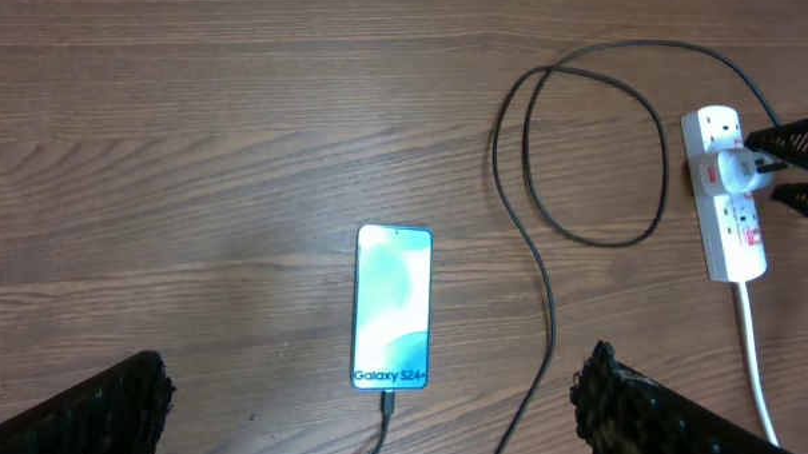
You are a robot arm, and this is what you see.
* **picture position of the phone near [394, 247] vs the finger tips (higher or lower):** higher
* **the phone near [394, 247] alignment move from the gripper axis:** 1.3 centimeters to the right, 14.0 centimeters down
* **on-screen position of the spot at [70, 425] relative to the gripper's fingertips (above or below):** below
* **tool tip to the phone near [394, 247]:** 33.7 centimeters
